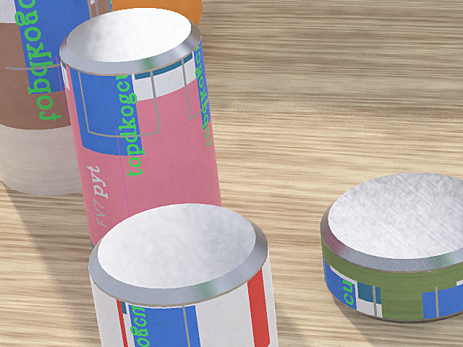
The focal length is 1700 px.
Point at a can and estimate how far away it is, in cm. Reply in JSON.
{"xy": [139, 115], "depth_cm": 76.7}
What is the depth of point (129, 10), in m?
0.807
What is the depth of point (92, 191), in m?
0.800
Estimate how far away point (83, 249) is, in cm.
85.6
